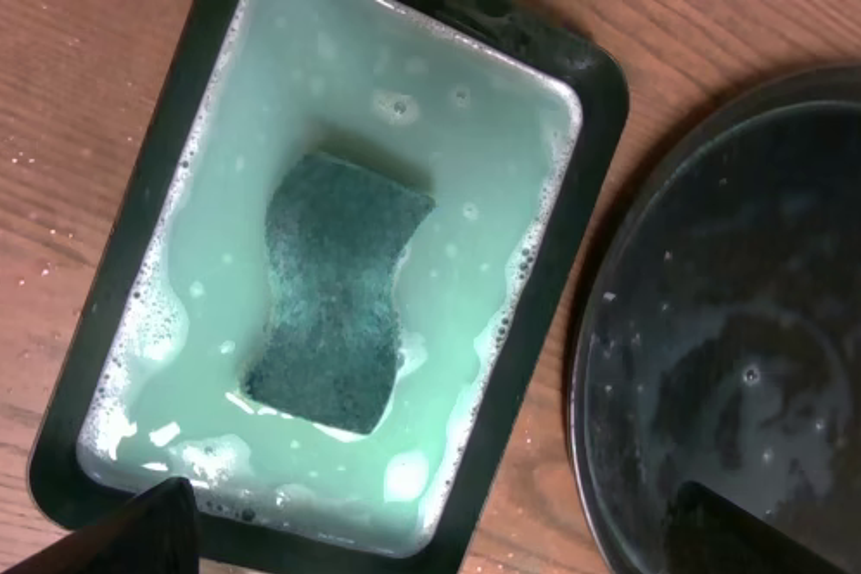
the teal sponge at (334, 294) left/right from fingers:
left: 4 cm
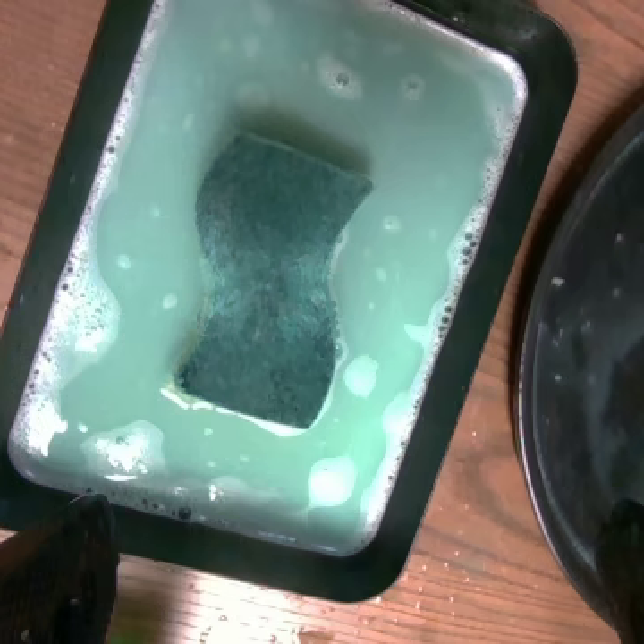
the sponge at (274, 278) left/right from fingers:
left: 3 cm
